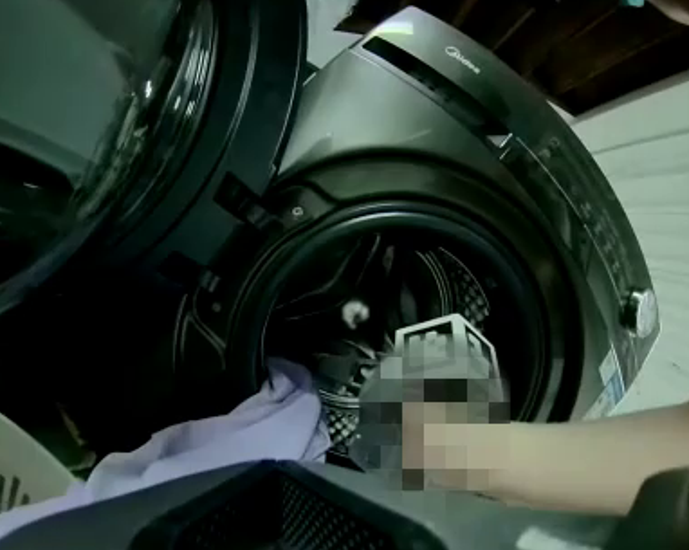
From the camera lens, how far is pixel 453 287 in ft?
2.408

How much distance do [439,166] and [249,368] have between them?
0.299 meters

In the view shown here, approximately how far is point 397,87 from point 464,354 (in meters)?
0.271

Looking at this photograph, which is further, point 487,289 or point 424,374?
point 487,289

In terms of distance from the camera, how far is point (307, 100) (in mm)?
276

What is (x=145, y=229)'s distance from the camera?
0.557ft

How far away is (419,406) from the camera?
234 millimetres

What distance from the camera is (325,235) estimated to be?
0.934 feet

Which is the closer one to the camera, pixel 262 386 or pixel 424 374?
pixel 424 374

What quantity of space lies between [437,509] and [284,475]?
0.057 m

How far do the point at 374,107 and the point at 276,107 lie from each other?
121 millimetres

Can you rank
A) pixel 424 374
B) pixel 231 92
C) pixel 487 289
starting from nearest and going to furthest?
pixel 231 92, pixel 424 374, pixel 487 289

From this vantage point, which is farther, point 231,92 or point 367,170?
point 367,170

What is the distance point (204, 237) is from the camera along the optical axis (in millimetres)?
211

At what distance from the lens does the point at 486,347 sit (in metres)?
0.261

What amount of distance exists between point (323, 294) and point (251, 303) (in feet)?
1.399

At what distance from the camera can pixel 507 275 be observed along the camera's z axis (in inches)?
11.65

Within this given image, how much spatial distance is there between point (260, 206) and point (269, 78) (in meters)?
0.108

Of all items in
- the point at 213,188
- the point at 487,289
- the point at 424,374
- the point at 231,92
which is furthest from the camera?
the point at 487,289

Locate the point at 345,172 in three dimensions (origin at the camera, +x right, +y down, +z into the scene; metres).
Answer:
(0.003, -0.105, 0.280)

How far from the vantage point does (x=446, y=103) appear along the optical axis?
28.0 centimetres

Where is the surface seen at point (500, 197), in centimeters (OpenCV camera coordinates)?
(16.5, -8.4, 28.5)

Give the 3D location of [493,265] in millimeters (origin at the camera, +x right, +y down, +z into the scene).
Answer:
(163, -13, 298)
